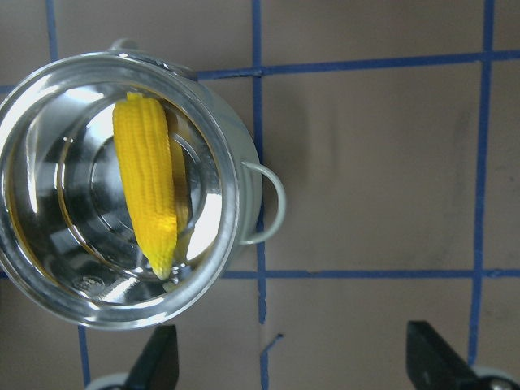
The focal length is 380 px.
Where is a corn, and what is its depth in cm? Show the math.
Pixel: (141, 138)
Edges: (134, 93), (163, 279)
Size in pixels = √((163 - 134)² + (279 - 93)²) = 188 px
True size ≈ 18.2 cm
Depth = focal length · true size / size in pixels = 380 · 18.2 / 188 = 36.8 cm
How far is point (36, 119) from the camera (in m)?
0.341
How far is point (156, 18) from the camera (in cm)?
42.6
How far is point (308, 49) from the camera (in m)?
0.411
